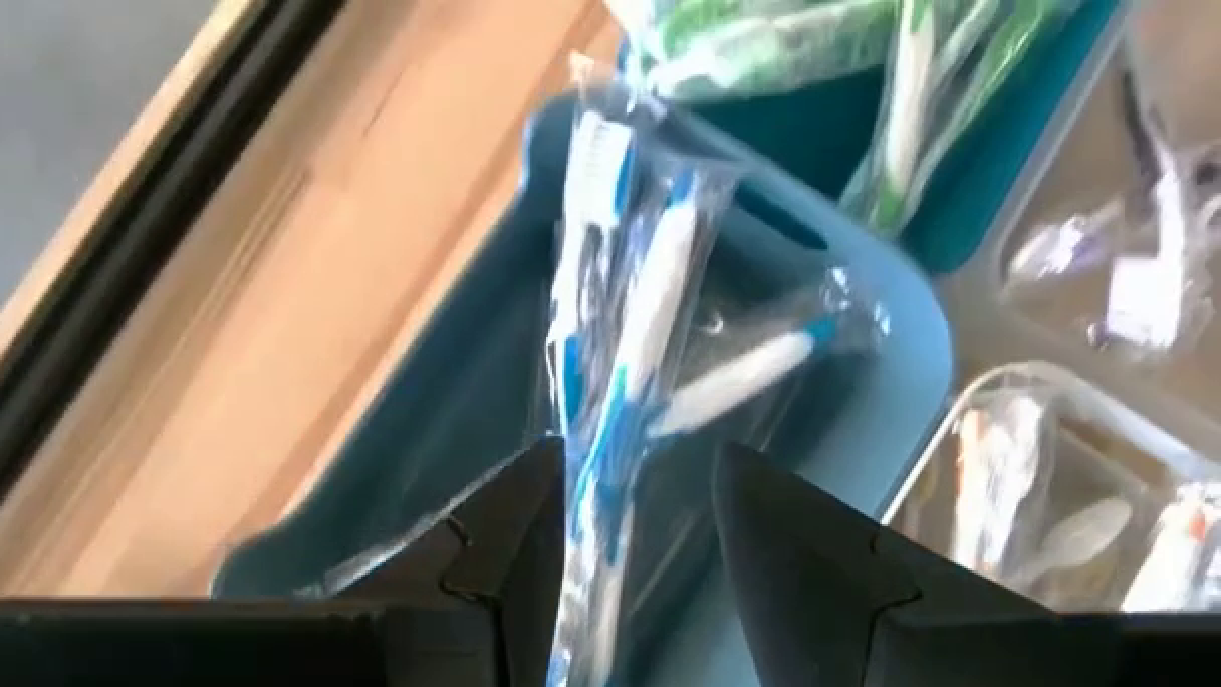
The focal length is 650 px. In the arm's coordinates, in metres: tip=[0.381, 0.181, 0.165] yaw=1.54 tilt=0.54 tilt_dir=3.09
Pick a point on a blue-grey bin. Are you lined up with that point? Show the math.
Blue-grey bin: at (912, 362)
Spot straight below the gripper: (613, 486)
Gap right in the picture ≈ 0.089 m
Gap up in the picture ≈ 0.037 m
Picture right, in the arm's axes = (cos(yaw), sin(yaw)) = (cos(1.54), sin(1.54)) = (0.031, 1.000)
Picture up, in the arm's axes = (-sin(yaw), cos(yaw)) = (-1.000, 0.031)
Move = gap right * picture right + gap up * picture up = 0.089 * (0.031, 1.000) + 0.037 * (-1.000, 0.031) = (-0.034, 0.090) m
Goal = tip + move = (0.381, 0.181) + (-0.034, 0.090) = (0.347, 0.271) m
Length of the move = sqrt((-0.034)^2 + 0.090^2) = 0.096 m
Lined up (within 0.02 m)? 0.096 >= 0.02, so no
